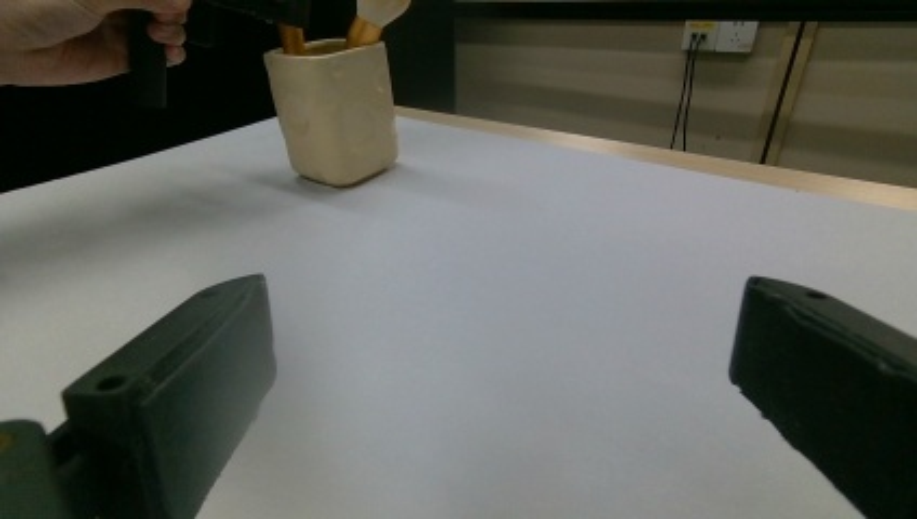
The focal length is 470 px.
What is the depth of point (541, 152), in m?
0.452
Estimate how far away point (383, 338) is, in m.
0.239
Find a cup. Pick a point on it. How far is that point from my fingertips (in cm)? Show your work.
Where the fingertips would meet: pixel (494, 286), depth ≈ 11.2 cm
Cup: pixel (334, 107), depth ≈ 36.8 cm
Forward = object depth - fingertip depth = 36.8 - 11.2 = 25.6 cm
Right of the fingertips ≈ -10.5 cm
Down from the fingertips ≈ -12.6 cm
Straight-line distance = √(forward² + right² + down²) = √(25.6² + (-10.5)² + (-12.6)²) = 30.4 cm
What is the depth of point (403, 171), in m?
0.432
